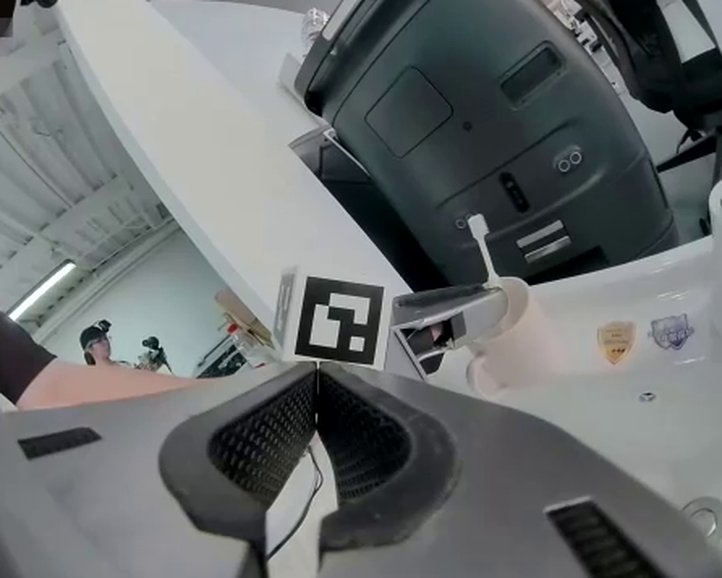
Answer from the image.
The nearer to the camera, of the spot at pixel (337,282) and the spot at pixel (420,178), is the spot at pixel (337,282).
Measured from the camera, the spot at pixel (267,227) is 37.8 cm away.
Looking through the camera, the spot at pixel (101,267) is about 245.1 cm away.
The spot at pixel (193,211) sits 31.2 cm from the camera.
The vector from the spot at pixel (208,101) to the spot at pixel (128,188) has a length of 270.8 cm.
The distance from the camera to the spot at pixel (208,101) comes out to 32.9 cm.
The z-distance from the camera to the spot at pixel (128,188) is 177.0 cm.
